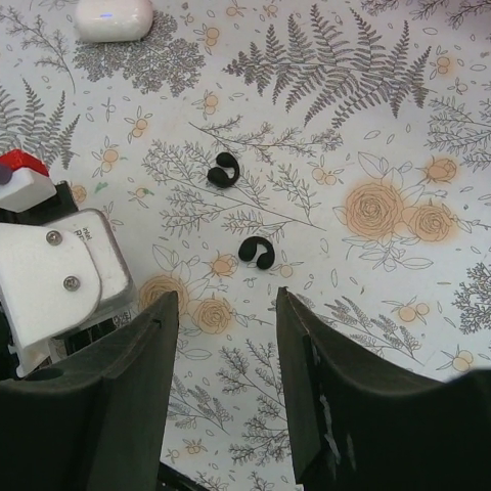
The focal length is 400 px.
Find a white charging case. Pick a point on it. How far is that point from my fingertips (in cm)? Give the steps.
Where the fingertips would meet: at (226, 301), depth ≈ 14.9 cm
White charging case: at (114, 18), depth ≈ 32.3 cm
Forward = object depth − fingertip depth = 32.3 − 14.9 = 17.4 cm
Right of the fingertips ≈ -9.3 cm
Down from the fingertips ≈ -20.7 cm
Distance = √(forward² + right² + down²) = √(17.4² + (-9.3)² + (-20.7)²) = 28.6 cm
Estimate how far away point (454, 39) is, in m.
0.298
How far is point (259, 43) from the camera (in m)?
0.324
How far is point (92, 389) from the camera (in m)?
0.061
